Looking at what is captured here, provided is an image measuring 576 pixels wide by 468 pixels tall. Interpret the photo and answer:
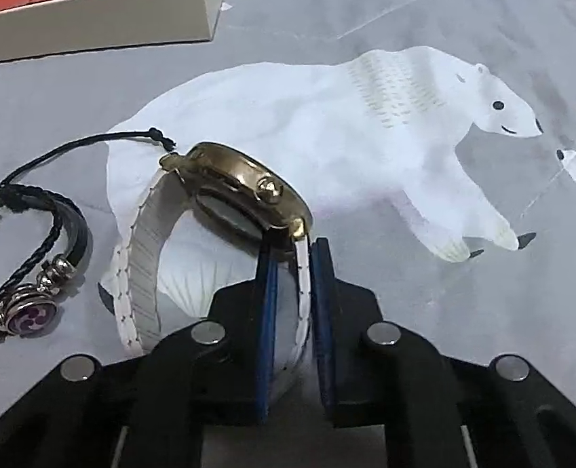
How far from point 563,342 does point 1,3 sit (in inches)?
15.45

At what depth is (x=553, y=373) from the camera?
0.106 meters

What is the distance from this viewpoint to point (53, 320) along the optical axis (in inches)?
4.85

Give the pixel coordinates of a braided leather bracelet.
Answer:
(17, 262)

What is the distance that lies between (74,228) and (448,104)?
151 mm

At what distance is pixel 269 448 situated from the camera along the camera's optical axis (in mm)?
104

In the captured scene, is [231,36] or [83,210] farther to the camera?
[231,36]

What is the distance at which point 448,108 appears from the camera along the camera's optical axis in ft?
0.516

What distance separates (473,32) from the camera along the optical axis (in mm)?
183

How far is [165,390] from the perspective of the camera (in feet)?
0.223

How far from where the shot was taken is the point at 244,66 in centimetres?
17.9

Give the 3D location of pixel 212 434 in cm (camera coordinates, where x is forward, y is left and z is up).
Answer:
(10.7, 2.1, -5.7)

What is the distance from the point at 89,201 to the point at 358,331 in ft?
0.366

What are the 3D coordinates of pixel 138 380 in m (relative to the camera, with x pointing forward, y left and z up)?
(0.070, 0.027, -0.028)

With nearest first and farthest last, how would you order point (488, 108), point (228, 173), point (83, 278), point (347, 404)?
point (347, 404)
point (228, 173)
point (83, 278)
point (488, 108)

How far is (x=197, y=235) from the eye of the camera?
138mm

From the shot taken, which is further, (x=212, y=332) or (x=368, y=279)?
(x=368, y=279)

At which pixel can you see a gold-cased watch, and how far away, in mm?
[247,194], 110 mm

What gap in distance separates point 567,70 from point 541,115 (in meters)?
0.047
